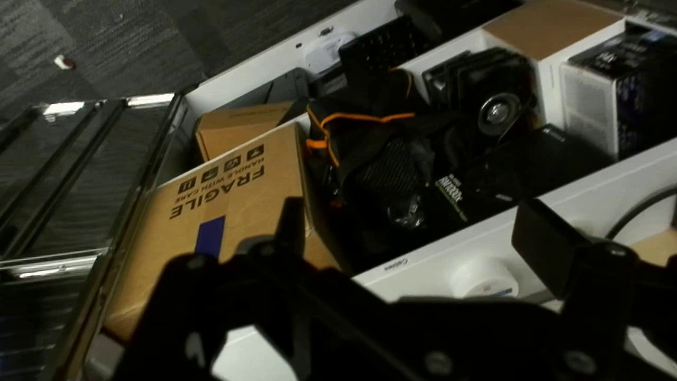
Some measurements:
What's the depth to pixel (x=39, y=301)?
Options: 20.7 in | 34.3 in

20.7 in

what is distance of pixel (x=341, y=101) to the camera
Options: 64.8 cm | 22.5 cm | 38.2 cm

64.8 cm

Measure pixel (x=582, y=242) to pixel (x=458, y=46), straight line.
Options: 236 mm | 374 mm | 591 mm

591 mm

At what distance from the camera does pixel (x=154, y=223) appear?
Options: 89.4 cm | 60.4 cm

60.4 cm

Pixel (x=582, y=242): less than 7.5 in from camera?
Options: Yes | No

Yes

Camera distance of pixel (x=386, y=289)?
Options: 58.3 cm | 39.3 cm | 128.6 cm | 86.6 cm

39.3 cm

